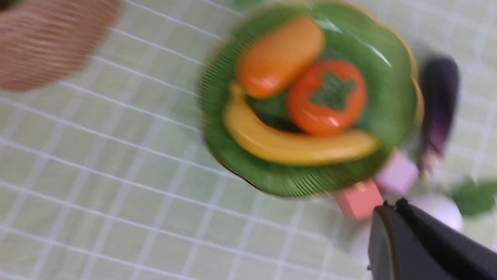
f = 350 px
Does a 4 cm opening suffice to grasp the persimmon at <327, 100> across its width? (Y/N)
N
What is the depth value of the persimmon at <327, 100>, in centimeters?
31.7
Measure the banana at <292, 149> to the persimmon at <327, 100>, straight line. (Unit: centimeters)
5.4
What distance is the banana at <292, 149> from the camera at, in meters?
0.329
